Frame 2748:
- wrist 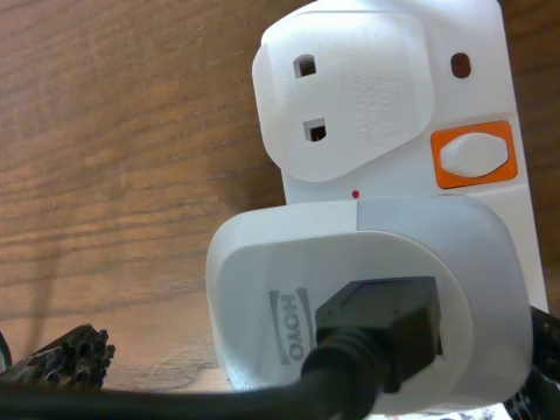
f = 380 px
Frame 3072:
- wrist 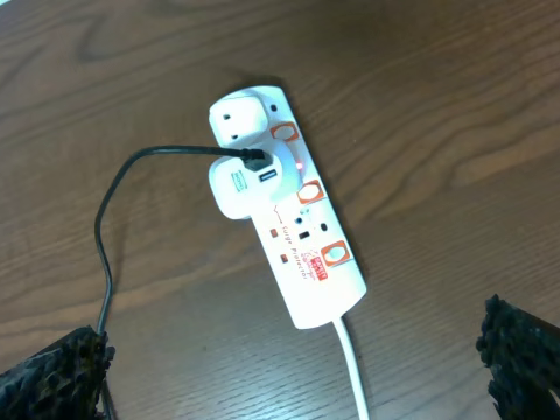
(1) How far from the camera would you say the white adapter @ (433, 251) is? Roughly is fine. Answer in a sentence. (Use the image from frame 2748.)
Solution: In camera coordinates, the white adapter @ (433, 251) has a depth of 7 centimeters.
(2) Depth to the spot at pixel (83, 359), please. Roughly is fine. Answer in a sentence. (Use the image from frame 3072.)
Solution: The camera depth at the spot at pixel (83, 359) is 9 centimeters.
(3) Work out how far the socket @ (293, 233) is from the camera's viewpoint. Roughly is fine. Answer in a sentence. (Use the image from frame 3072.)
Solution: In camera coordinates, the socket @ (293, 233) has a depth of 31 centimeters.
